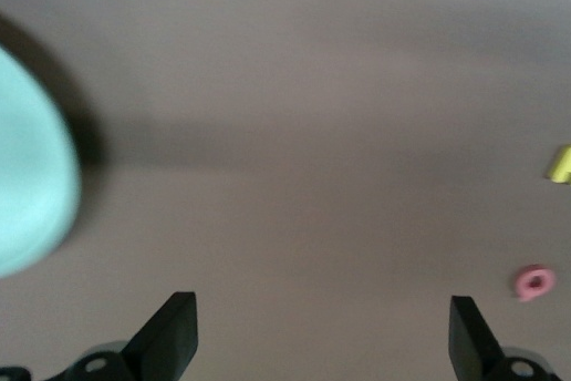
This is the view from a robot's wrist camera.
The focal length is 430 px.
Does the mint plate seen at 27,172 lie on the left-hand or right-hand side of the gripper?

Left

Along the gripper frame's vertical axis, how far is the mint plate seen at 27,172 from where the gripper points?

Up by 3.9 centimeters

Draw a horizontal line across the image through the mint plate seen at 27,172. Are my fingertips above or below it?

Below

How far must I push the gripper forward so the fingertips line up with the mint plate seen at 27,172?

~12.9 centimeters

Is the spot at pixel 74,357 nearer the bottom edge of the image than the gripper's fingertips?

Yes

